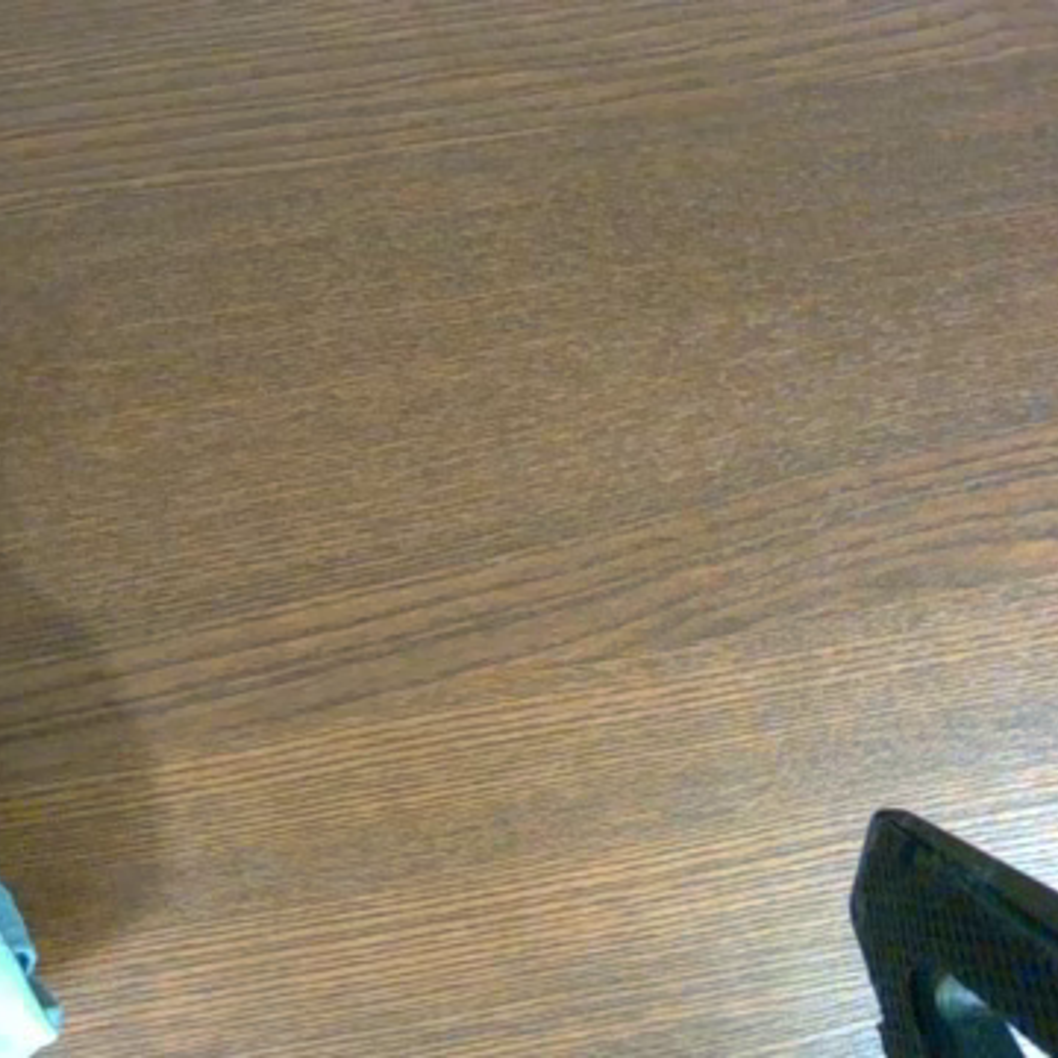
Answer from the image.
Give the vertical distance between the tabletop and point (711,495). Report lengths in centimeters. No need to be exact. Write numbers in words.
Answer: Zero centimetres.
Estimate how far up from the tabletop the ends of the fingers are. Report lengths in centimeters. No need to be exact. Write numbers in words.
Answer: Eighteen centimetres.
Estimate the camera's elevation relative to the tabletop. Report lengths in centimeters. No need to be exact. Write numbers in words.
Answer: Twenty-eight centimetres.
